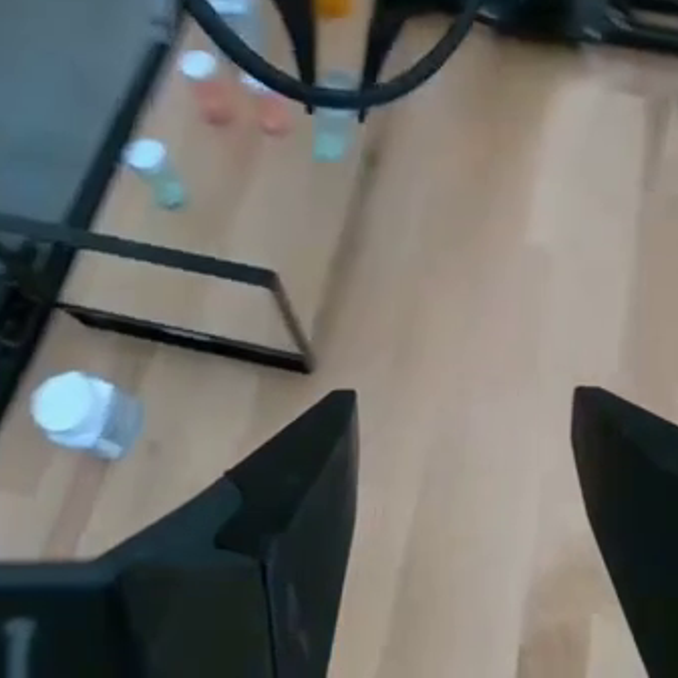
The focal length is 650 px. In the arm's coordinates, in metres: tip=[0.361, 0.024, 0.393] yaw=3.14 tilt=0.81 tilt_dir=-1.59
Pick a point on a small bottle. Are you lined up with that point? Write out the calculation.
Small bottle: at (147, 153)
Going straight down, the gripper lands at: (419, 573)
Offset right in the image ≈ -0.201 m
Offset up in the image ≈ 0.282 m
Image right, in the arm's axes = (cos(yaw), sin(yaw)) = (cos(3.14), sin(3.14)) = (-1.000, 0.002)
Image up, in the arm's axes = (-sin(yaw), cos(yaw)) = (-0.002, -1.000)
Move = offset right · image right + offset up · image up = -0.201 · (-1.000, 0.002) + 0.282 · (-0.002, -1.000) = (0.200, -0.282) m
New position = tip + move = (0.361, 0.024) + (0.200, -0.282) = (0.561, -0.258) m
Length of the move = √(0.200² + (-0.282)²) = 0.346 m
Lined up (within 0.02 m)? 0.346 ≥ 0.02, so no
